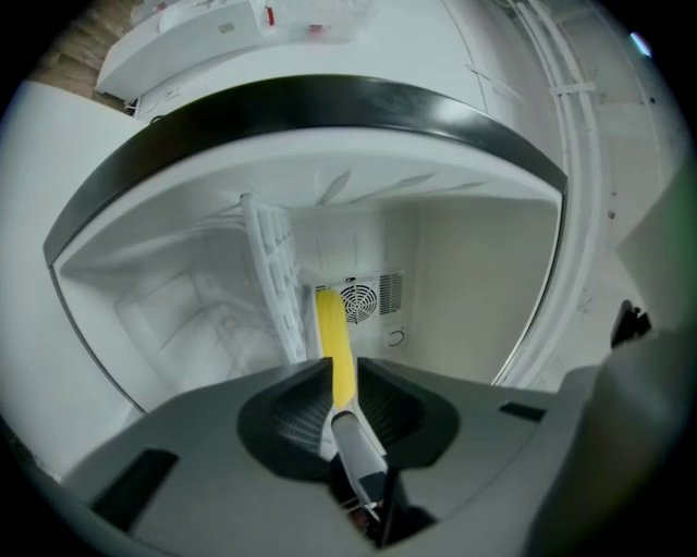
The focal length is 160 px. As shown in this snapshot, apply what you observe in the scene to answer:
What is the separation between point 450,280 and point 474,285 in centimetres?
4.4

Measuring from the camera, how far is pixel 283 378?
68mm

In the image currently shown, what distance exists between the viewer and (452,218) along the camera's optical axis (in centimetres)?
19.9

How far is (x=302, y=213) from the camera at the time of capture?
227 mm

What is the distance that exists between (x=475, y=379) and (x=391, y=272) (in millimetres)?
226

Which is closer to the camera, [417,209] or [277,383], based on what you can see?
[277,383]

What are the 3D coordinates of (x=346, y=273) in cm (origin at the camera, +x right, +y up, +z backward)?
(-0.1, 0.9, -27.8)

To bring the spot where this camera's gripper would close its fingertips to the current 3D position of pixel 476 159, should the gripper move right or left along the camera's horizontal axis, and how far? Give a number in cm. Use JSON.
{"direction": "right", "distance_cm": 4.4}

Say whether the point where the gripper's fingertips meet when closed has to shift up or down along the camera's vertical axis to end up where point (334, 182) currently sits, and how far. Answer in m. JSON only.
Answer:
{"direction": "up", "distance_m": 0.100}

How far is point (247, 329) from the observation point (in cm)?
27.6

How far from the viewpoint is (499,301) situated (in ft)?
0.501

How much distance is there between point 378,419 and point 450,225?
0.797 ft

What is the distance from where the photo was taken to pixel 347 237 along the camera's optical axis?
0.839 ft

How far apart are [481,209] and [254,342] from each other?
1.386ft

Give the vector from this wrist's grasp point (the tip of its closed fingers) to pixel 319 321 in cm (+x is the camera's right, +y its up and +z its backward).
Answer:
(-4.2, 0.1, -8.6)

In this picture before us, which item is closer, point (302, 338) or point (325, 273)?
point (302, 338)

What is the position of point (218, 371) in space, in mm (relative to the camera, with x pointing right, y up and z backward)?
(-207, -149, -201)

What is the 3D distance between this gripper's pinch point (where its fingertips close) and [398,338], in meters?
0.290

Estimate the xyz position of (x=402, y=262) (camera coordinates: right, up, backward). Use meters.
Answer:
(0.100, 0.029, -0.291)

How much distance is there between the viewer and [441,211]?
0.703ft

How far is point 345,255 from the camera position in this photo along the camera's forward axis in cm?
26.6

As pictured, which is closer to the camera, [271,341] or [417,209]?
[417,209]

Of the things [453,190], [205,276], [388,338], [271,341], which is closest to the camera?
[453,190]

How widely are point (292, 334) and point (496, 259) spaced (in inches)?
8.98

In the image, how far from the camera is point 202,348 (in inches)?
7.10

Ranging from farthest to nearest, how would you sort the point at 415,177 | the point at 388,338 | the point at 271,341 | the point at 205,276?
the point at 388,338 → the point at 271,341 → the point at 205,276 → the point at 415,177
